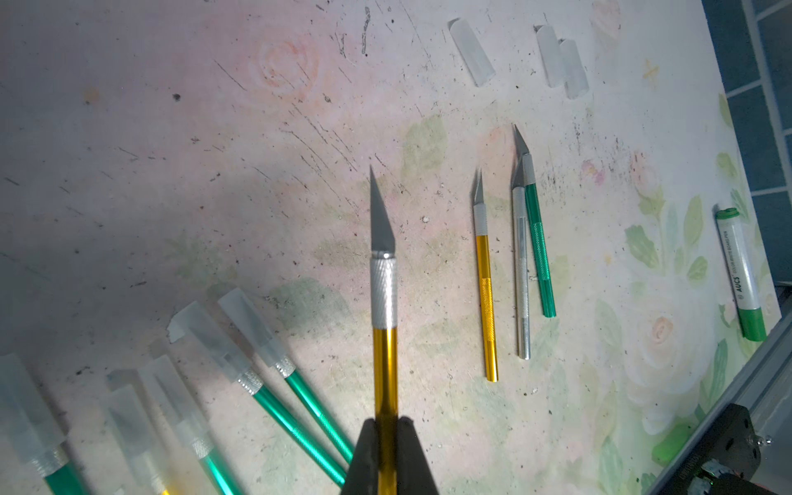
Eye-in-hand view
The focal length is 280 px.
Question: How far away does the green carving knife at (532, 200) sit from the point where this was shot? Measure in millimetres. Just the number.
Answer: 197

Question: Okay, and how long is the translucent whitish plastic cap at (166, 389)? Measure in millimetres. Just the number.
Answer: 40

Question: How far is the translucent protective cap at (237, 306) from where the picture was taken? Measure in millimetres. Just the number.
Answer: 134

